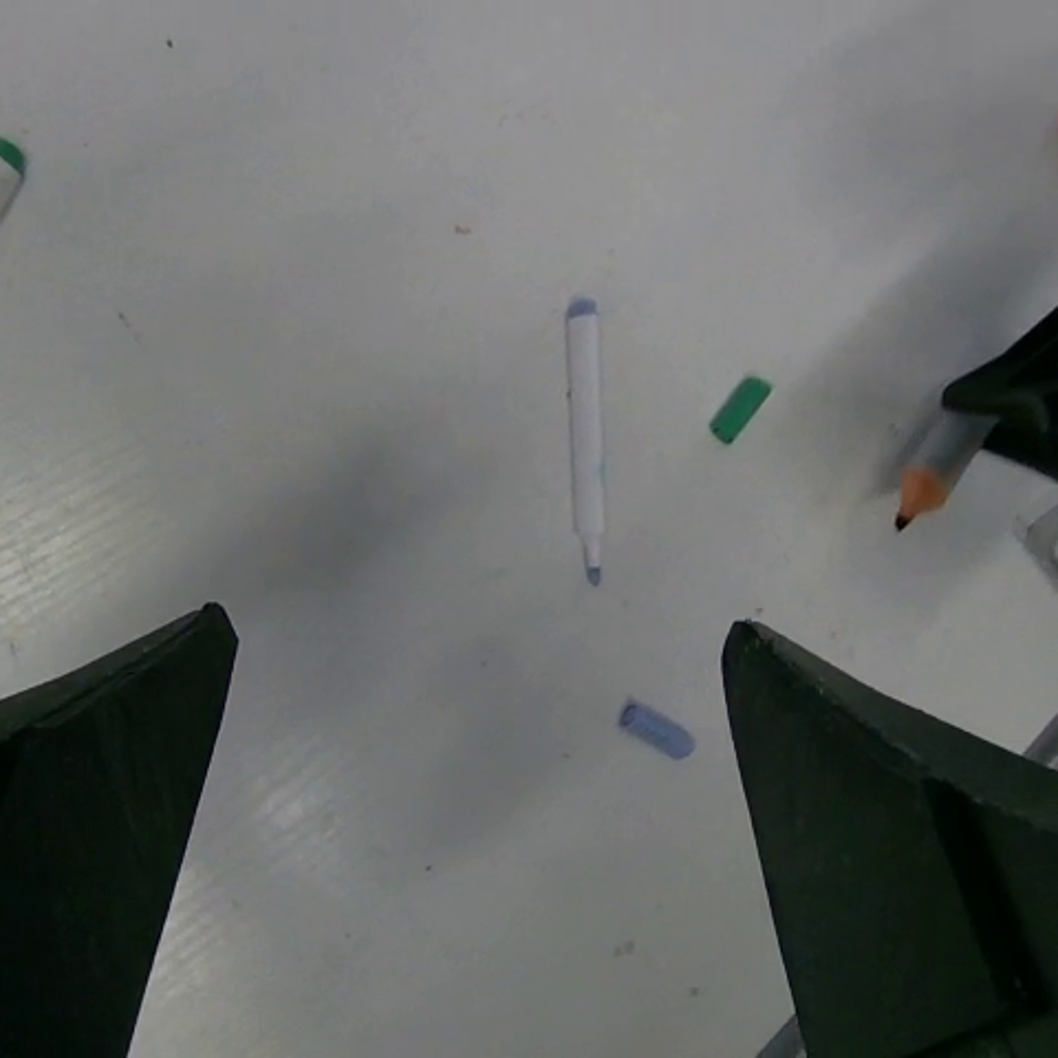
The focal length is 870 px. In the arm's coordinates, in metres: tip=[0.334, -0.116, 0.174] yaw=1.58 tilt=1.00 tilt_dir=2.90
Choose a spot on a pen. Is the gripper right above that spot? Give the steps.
Pen: pixel (585, 331)
Where the gripper would land: (331, 614)
Gap right in the image ≈ 0.098 m
Gap up in the image ≈ 0.113 m
Image right, in the arm's axes = (cos(yaw), sin(yaw)) = (cos(1.58), sin(1.58)) = (-0.009, 1.000)
Image up, in the arm's axes = (-sin(yaw), cos(yaw)) = (-1.000, -0.009)
Move = gap right * image right + gap up * image up = 0.098 * (-0.009, 1.000) + 0.113 * (-1.000, -0.009) = (-0.114, 0.097) m
Target = tip + move = (0.334, -0.116) + (-0.114, 0.097) = (0.220, -0.019) m
Distance to move = sqrt((-0.114)^2 + 0.097^2) = 0.150 m
Lined up (within 0.02 m)? 0.150 >= 0.02, so no
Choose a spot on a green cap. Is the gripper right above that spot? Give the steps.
Green cap: pixel (1, 148)
Where the gripper would land: (331, 614)
Gap right in the image ≈ -0.108 m
Gap up in the image ≈ 0.145 m
Image right, in the arm's axes = (cos(yaw), sin(yaw)) = (cos(1.58), sin(1.58)) = (-0.009, 1.000)
Image up, in the arm's axes = (-sin(yaw), cos(yaw)) = (-1.000, -0.009)
Move = gap right * image right + gap up * image up = -0.108 * (-0.009, 1.000) + 0.145 * (-1.000, -0.009) = (-0.144, -0.109) m
Target = tip + move = (0.334, -0.116) + (-0.144, -0.109) = (0.190, -0.225) m
Distance to move = sqrt((-0.144)^2 + (-0.109)^2) = 0.181 m
Lined up (within 0.02 m)? 0.181 >= 0.02, so no
